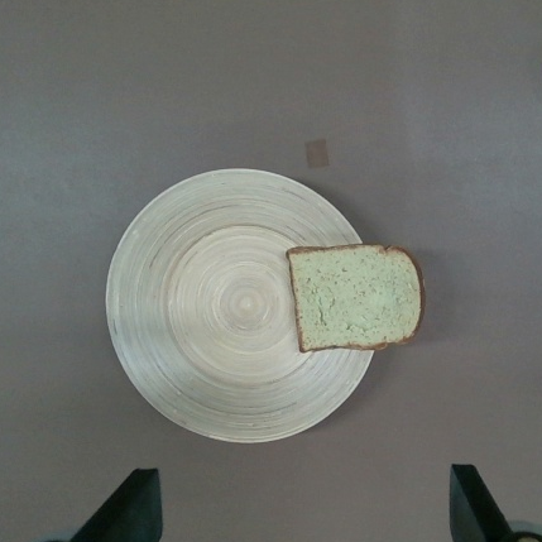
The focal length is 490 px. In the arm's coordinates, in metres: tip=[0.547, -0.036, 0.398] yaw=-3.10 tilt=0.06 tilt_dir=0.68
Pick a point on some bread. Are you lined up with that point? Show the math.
Bread: pixel (358, 295)
Spot straight below the gripper: (346, 306)
Gap right in the image ≈ 0.013 m
Gap up in the image ≈ 0.013 m
Image right, in the arm's axes = (cos(yaw), sin(yaw)) = (cos(-3.10), sin(-3.10)) = (-0.999, -0.042)
Image up, in the arm's axes = (-sin(yaw), cos(yaw)) = (0.042, -0.999)
Move = gap right × image right + gap up × image up = 0.013 × (-0.999, -0.042) + 0.013 × (0.042, -0.999) = (-0.012, -0.014) m
Goal = tip + move = (0.547, -0.036) + (-0.012, -0.014) = (0.535, -0.050) m
Distance to move = √((-0.012)² + (-0.014)²) = 0.018 m
Lined up (within 0.02 m)? 0.018 < 0.02, so yes
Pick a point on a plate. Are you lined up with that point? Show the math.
Plate: pixel (201, 310)
Spot straight below the gripper: (346, 306)
Gap right in the image ≈ -0.169 m
Gap up in the image ≈ -0.008 m
Image right, in the arm's axes = (cos(yaw), sin(yaw)) = (cos(-3.10), sin(-3.10)) = (-0.999, -0.042)
Image up, in the arm's axes = (-sin(yaw), cos(yaw)) = (0.042, -0.999)
Move = gap right × image right + gap up × image up = -0.169 × (-0.999, -0.042) + (-0.008) × (0.042, -0.999) = (0.168, 0.015) m
Goal = tip + move = (0.547, -0.036) + (0.168, 0.015) = (0.715, -0.021) m
Distance to move = √(0.168² + 0.015²) = 0.169 m
Lined up (within 0.02 m)? 0.169 ≥ 0.02, so no
